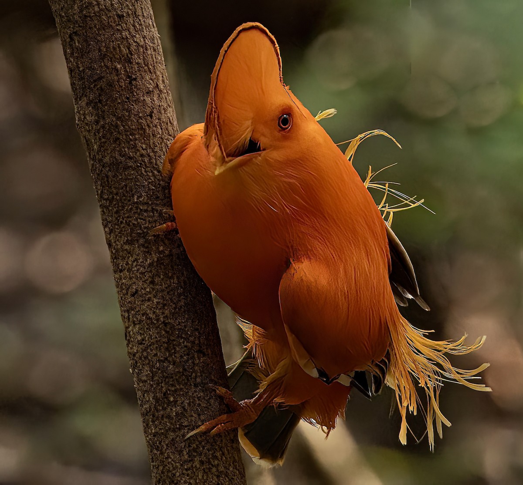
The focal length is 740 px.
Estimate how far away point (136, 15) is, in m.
0.50
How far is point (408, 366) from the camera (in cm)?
49.4
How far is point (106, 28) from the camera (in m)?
0.49
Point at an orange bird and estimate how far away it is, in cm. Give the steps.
Position in the image: (298, 252)
Edge pixels: (214, 70), (402, 440)
Span in the image = sqrt((402 - 214)**2 + (440 - 70)**2) = 415 px
Real span ~ 25.0 cm
Distance from the camera = focal length * real span / span in the image = 740 * 25.0 / 415 = 44.6 cm
